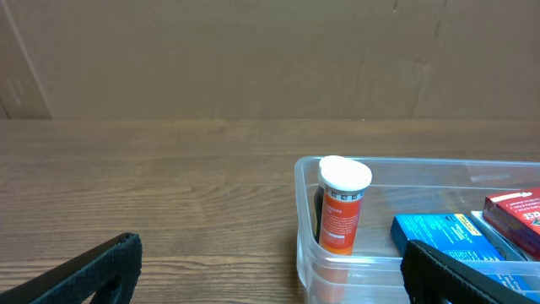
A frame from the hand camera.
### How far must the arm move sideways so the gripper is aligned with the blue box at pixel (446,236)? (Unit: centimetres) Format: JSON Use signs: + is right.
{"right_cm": 18.2}

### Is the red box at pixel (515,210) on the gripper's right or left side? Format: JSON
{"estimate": "right"}

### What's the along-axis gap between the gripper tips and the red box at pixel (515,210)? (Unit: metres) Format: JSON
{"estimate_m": 0.143}

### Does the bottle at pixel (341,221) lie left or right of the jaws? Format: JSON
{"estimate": "right"}

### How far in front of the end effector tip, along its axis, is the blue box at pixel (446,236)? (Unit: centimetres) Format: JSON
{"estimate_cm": 14.3}

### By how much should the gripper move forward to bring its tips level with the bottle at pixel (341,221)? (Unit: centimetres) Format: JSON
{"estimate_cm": 7.7}

